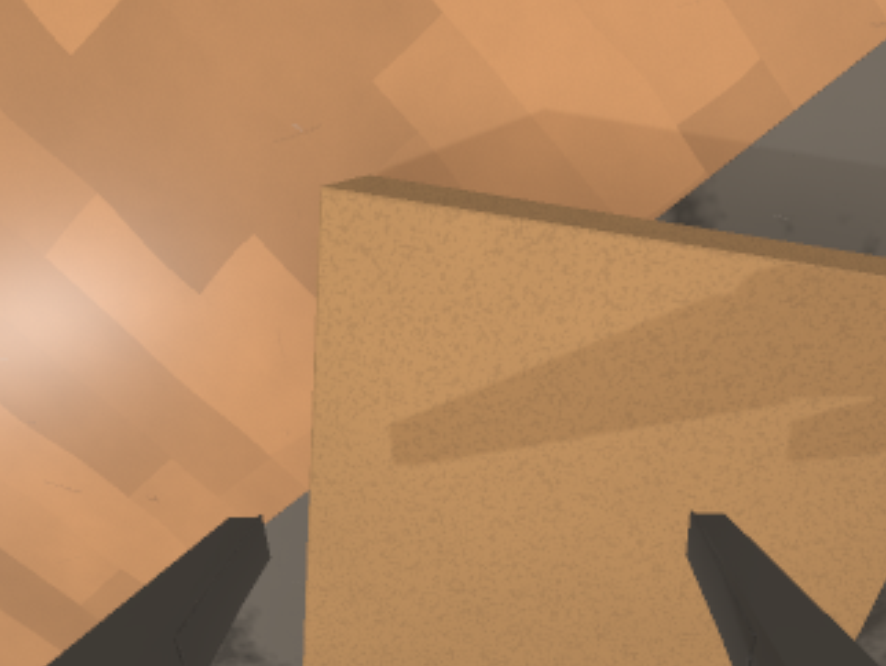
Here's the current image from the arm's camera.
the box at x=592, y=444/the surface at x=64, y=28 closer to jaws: The box.
